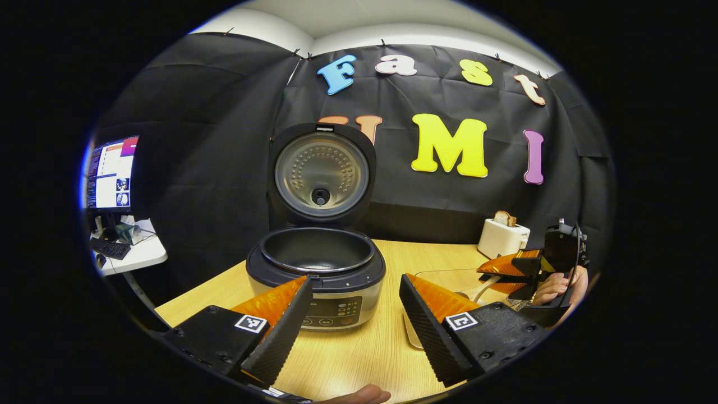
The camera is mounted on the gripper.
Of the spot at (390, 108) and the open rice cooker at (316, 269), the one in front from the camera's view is the open rice cooker at (316, 269).
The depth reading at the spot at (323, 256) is thirty-seven centimetres.
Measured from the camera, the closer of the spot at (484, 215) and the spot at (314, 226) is the spot at (314, 226).
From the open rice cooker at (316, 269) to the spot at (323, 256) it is eighteen centimetres.
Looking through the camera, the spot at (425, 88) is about sixty-one centimetres away.
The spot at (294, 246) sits thirty-three centimetres from the camera.
